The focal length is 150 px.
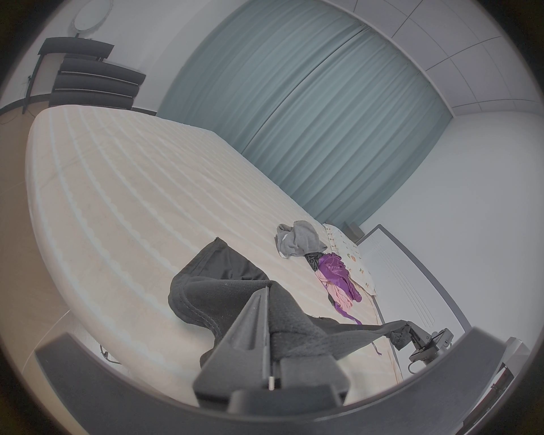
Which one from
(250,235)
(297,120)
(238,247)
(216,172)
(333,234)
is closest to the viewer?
(238,247)

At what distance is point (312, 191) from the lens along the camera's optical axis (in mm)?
1676

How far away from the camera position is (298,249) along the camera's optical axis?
1.991ft

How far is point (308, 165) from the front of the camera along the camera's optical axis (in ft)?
5.171

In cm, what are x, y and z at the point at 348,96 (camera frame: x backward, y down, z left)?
(-120.8, -132.7, -83.9)

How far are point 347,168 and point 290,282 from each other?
60.01 inches

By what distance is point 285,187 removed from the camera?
1715mm

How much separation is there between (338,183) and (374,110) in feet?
3.177

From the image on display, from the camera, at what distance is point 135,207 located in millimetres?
264

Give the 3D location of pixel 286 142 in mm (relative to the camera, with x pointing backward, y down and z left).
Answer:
(-1526, -835, -162)

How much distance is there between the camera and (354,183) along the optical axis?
1.557 meters

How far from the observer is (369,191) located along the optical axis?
5.111ft

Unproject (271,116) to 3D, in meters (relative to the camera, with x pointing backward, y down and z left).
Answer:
(-1.442, -1.126, 0.006)

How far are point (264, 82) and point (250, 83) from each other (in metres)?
0.170

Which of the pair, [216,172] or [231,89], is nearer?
[216,172]

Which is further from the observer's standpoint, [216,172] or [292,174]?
[292,174]

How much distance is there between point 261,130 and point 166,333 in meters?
1.792

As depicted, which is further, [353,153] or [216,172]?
[353,153]

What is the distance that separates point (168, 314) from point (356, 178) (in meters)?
1.879

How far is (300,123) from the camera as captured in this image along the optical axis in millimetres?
1423

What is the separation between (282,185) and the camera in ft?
5.612

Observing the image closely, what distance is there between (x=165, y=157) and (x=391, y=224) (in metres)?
1.842

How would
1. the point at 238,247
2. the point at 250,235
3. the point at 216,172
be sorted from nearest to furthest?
the point at 238,247, the point at 250,235, the point at 216,172
